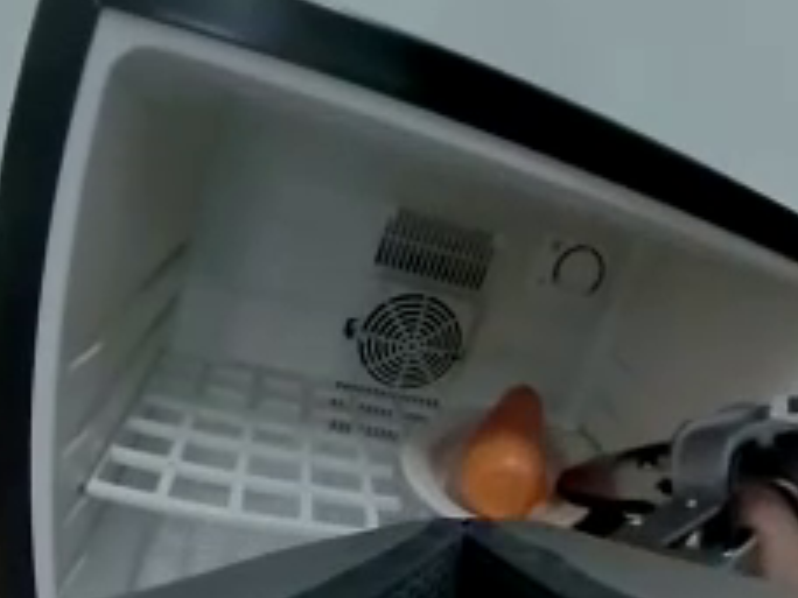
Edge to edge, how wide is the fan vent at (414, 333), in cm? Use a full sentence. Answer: The width across the fan vent at (414, 333) works out to 8.5 centimetres.
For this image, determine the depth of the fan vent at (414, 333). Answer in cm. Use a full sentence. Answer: The image puts the fan vent at (414, 333) at a depth of 40.5 centimetres.
